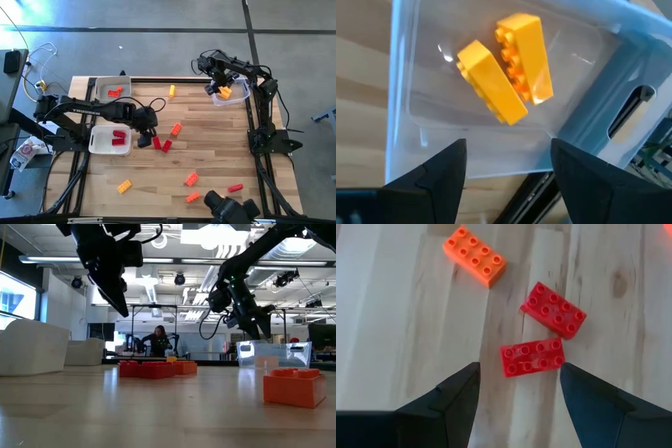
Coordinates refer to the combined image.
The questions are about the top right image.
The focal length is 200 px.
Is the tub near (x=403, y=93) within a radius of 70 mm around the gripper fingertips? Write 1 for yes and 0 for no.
0
